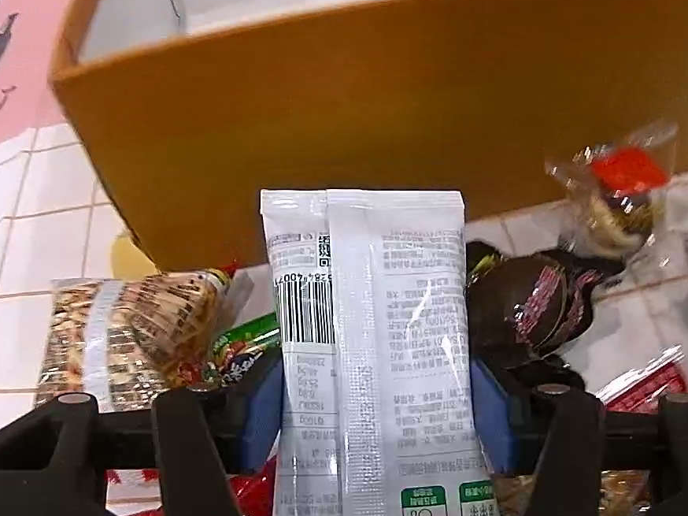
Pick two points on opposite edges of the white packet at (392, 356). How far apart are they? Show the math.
Physical size ~ 4.7 cm
Edge pixels: (283, 362), (469, 352)
Apparent size = sqrt((469 - 283)**2 + (362 - 352)**2) = 186 px
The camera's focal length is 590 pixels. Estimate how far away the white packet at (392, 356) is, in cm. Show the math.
Distance from the camera = focal length * physical size / apparent size = 590 * 4.7 / 186 = 14.9 cm
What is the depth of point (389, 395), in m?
0.142
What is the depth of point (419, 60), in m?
0.180
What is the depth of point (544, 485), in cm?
7.1
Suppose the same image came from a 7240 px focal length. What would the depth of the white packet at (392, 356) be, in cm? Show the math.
Distance from the camera = focal length * physical size / apparent size = 7240 * 4.7 / 186 = 182.9 cm
